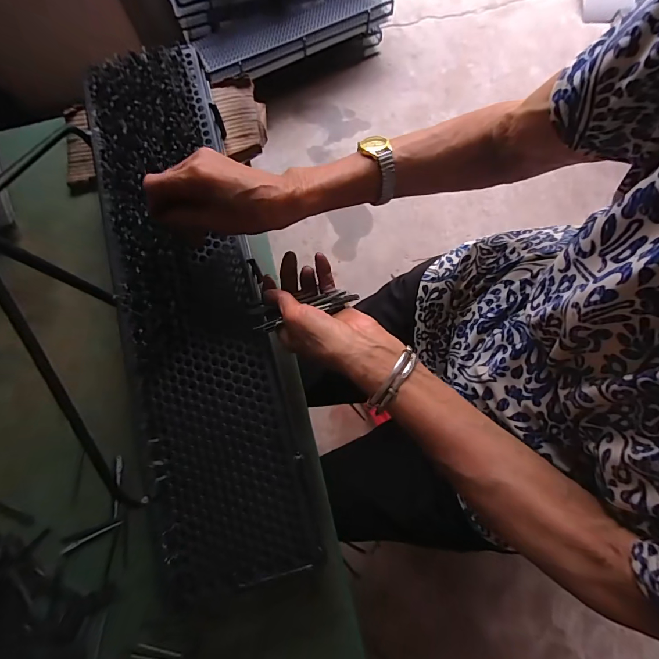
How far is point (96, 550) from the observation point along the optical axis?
39.0 cm

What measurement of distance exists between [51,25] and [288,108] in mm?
737

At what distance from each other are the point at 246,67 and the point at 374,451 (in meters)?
1.141

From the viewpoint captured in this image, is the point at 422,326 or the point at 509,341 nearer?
the point at 509,341

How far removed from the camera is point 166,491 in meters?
0.348

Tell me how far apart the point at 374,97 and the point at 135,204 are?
115.0 centimetres

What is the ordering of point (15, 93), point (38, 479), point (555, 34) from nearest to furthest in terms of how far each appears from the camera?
1. point (38, 479)
2. point (15, 93)
3. point (555, 34)

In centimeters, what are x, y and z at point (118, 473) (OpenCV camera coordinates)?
(-23.0, 15.7, 40.6)

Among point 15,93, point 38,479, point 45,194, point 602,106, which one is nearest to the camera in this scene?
point 602,106

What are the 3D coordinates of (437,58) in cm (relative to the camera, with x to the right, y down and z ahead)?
(37.9, -95.3, 130.8)

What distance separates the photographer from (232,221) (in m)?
0.329

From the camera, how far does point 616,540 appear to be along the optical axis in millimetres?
248

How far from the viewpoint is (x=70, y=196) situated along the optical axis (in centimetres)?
50.5

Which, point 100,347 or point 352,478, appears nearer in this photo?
point 100,347

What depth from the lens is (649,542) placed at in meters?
0.230

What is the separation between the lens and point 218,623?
0.373 metres

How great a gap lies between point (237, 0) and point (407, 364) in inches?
55.83

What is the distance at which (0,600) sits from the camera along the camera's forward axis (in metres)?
0.376

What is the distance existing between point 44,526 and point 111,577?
95mm

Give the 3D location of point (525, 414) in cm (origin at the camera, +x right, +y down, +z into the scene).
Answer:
(18.2, 7.9, 34.6)

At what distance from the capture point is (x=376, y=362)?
0.957ft

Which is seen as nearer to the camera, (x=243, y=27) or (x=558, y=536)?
(x=558, y=536)

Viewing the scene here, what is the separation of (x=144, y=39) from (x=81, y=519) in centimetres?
131.6
